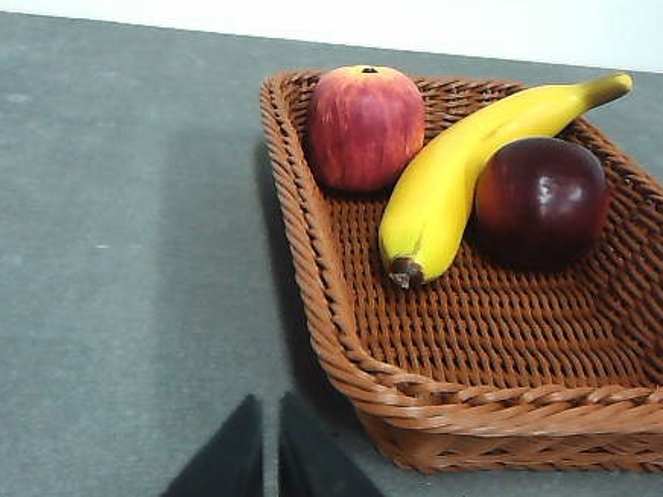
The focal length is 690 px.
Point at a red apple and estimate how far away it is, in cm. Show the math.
Position in the image: (367, 119)
Edge pixels: (365, 66), (365, 190)
Size in the image = 190 − 66 = 124 px
Real size ≈ 7.1 cm
Distance from the camera = focal length × real size / size in the image = 690 × 7.1 / 124 = 39.5 cm
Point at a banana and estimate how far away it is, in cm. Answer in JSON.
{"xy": [431, 202], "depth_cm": 33.8}
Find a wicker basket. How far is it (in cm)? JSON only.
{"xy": [605, 362], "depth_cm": 31.1}
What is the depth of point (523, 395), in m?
0.21
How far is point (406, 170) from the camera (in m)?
0.37
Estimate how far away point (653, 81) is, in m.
0.71
